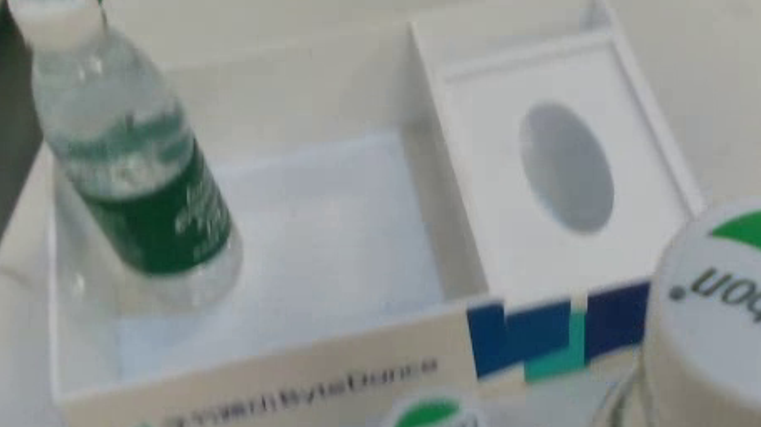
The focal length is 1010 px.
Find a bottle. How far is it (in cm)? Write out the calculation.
Pixel: (119, 137)
Endpoints: (62, 166), (178, 103)
Size in the image = √((178 - 62)² + (166 - 103)²) = 132 px
Actual size ≈ 5.7 cm
Distance = focal length · actual size / size in the image = 1010 · 5.7 / 132 = 43.6 cm
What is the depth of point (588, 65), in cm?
52.3
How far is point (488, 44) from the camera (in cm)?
56.9
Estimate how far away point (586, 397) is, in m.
0.51
